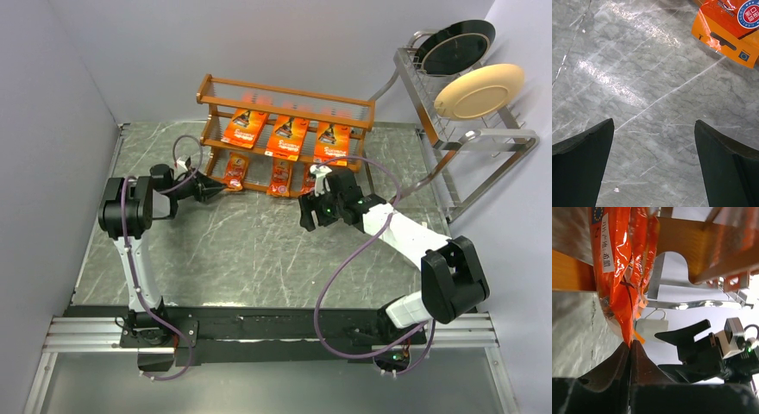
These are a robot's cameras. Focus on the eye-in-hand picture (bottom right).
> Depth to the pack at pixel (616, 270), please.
12.4 cm
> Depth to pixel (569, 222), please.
15.3 cm
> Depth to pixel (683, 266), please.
86.9 cm
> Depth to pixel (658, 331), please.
71.4 cm
